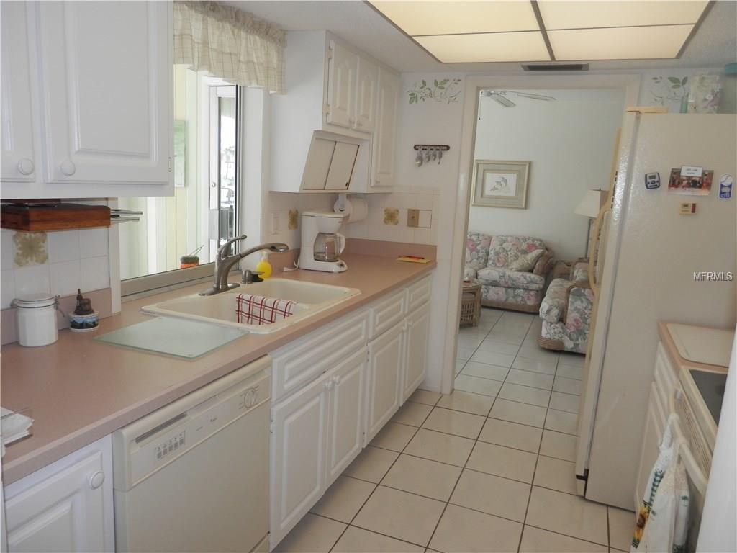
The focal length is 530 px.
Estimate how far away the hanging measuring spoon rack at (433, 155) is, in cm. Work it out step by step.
Edges: (415, 154), (449, 149)
True size ≈ 22.5 cm
Size in pixels = √((449 − 415)² + (154 − 149)²) = 34 px
Depth = focal length × true size ÷ size in pixels = 530 × 22.5 ÷ 34 = 350.7 cm
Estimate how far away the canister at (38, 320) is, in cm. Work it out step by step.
Edges: (36, 294), (35, 347)
True size ≈ 15.6 cm
Size in pixels = √((36 − 35)² + (347 − 294)²) = 53 px
Depth = focal length × true size ÷ size in pixels = 530 × 15.6 ÷ 53 = 156.0 cm
